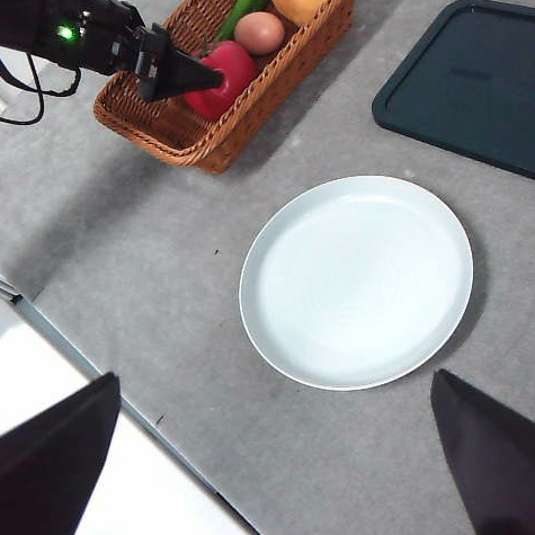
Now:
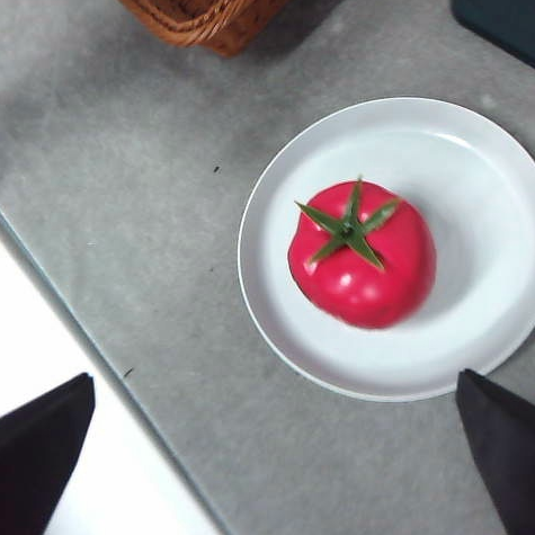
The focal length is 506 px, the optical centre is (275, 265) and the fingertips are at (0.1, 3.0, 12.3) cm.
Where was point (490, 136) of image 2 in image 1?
[413, 194]
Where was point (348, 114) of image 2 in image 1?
[311, 194]
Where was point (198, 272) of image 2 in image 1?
[210, 329]
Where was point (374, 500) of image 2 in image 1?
[373, 476]
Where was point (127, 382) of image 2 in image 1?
[159, 428]
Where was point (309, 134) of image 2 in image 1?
[284, 212]
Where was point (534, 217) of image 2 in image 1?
[454, 242]
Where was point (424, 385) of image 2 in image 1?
[395, 373]
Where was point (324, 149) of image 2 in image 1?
[297, 221]
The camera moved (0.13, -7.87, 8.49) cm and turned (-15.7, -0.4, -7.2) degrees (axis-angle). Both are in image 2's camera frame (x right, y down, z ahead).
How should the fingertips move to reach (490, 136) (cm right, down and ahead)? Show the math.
Match in image 1: (413, 194)
Lens distortion: small
Without the rotation = (413, 194) rotated by (15.7, 0.4, 7.2) degrees = (445, 63)
Parallax in y = 63 − 136 = -73 px
Pixels from centre = 63 − 265 = -202 px
Depth = (focal length × move down − pixels from centre × move ahead) / parallax = (506 × (-7.87) − (-202) × 8.49) / (-73) = (-3982.22 − (-1714.98)) / (-73) = -2267.24 / (-73) = 31.1 cm
Right of the camera = (x − centre x) × depth / focal length = (490 − 275) × 31.1 / 506 = 13.2 cm
Down from the camera = (y − centre y) × depth / focal length = (136 − 265) × 31.1 / 506 = -7.9 cm
Offset = (right, down, depth) − fingertips = (13.2, -7.9, 31.1) − (0.1, 3.0, 12.3) = (13.1, -10.9, 18.8) cm
Would closing now pinch that exact spot? no
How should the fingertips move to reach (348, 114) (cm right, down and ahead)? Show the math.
Match in image 1: (311, 194)
Lens distortion: small
Without the rotation = (311, 194) rotated by (15.7, 0.4, 7.2) degrees = (336, 49)
Parallax in y = 49 − 114 = -65 px
Pixels from centre = 49 − 265 = -216 px
Depth = (focal length × move down − pixels from centre × move ahead) / parallax = (506 × (-7.87) − (-216) × 8.49) / (-65) = (-3982.22 − (-1833.84)) / (-65) = -2148.38 / (-65) = 33.1 cm
Right of the camera = (x − centre x) × depth / focal length = (348 − 275) × 33.1 / 506 = 4.8 cm
Down from the camera = (y − centre y) × depth / focal length = (114 − 265) × 33.1 / 506 = -9.9 cm
Offset = (right, down, depth) − fingertips = (4.8, -9.9, 33.1) − (0.1, 3.0, 12.3) = (4.7, -12.9, 20.8) cm
Would closing now pinch that exact spot? no
